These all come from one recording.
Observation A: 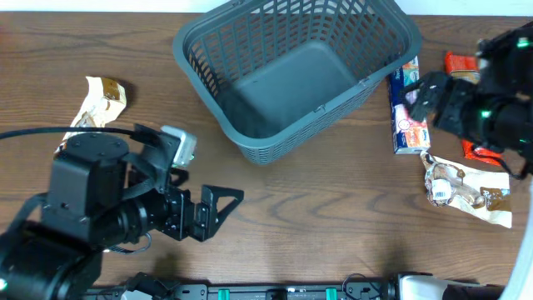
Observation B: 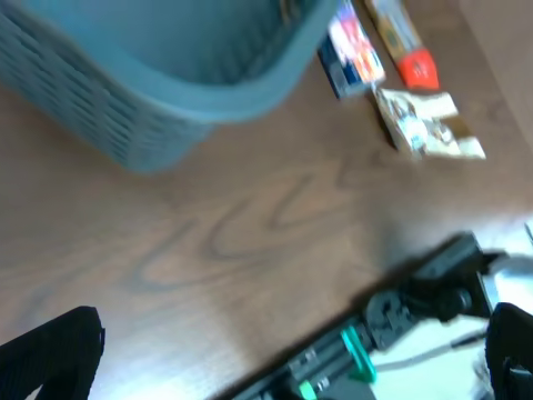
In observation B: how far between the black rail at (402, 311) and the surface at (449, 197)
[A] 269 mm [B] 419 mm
[A] 269 mm
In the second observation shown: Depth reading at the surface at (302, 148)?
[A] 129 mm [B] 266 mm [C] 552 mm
[C] 552 mm
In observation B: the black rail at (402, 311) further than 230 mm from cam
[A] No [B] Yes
[B] Yes
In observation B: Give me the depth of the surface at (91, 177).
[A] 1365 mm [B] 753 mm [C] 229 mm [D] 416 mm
[D] 416 mm
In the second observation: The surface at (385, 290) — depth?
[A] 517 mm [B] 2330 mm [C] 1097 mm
[A] 517 mm
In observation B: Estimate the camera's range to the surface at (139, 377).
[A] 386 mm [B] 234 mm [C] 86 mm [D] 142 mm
[A] 386 mm
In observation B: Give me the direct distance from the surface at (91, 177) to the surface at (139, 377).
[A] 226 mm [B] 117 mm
[A] 226 mm
